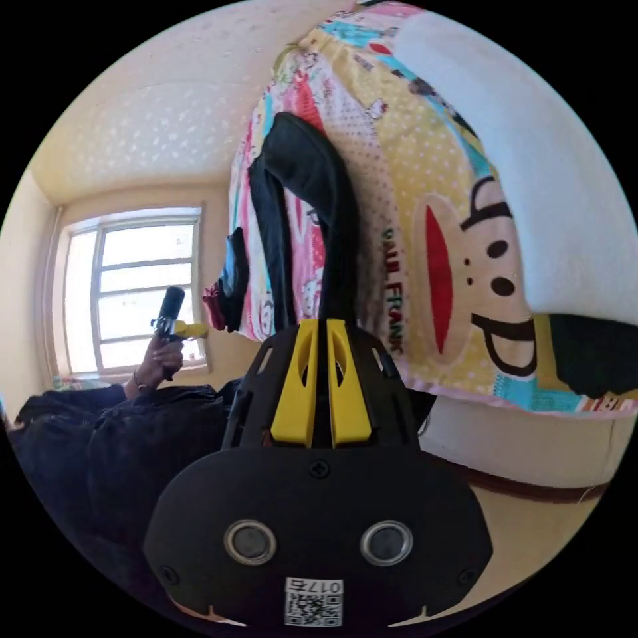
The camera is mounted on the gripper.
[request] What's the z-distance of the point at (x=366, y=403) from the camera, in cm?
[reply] 6.9 centimetres
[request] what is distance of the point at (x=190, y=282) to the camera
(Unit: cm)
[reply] 166.4 centimetres
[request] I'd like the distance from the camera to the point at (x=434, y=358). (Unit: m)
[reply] 0.182 metres
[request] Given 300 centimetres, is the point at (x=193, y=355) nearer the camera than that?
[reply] yes
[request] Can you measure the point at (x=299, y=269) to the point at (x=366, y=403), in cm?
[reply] 37.9 centimetres
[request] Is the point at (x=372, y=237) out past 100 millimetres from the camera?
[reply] yes
